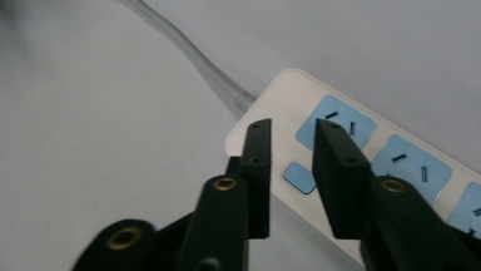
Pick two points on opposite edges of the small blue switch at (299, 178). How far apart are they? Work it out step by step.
Real span ≈ 1.1 cm
Edge pixels: (293, 186), (307, 170)
Apparent span = sqrt((307 - 293)^2 + (186 - 170)^2) = 21 px
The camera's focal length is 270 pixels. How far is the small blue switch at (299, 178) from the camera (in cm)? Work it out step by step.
Depth = focal length * real span / apparent span = 270 * 1.1 / 21 = 14.1 cm
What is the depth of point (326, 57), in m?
0.202
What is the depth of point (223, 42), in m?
0.224
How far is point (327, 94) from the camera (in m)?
0.161
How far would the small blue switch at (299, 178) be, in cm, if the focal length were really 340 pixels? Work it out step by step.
Depth = focal length * real span / apparent span = 340 * 1.1 / 21 = 17.8 cm
